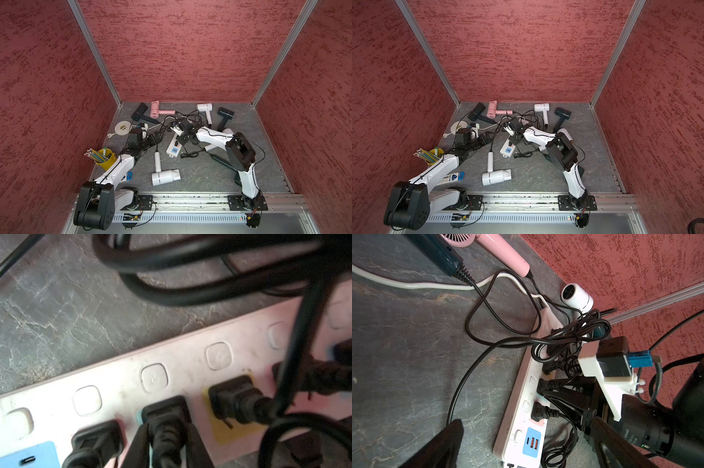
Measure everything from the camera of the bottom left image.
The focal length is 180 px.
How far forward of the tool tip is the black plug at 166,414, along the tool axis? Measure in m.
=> About 0.005 m.
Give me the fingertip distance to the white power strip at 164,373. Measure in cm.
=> 3.3 cm in a straight line.
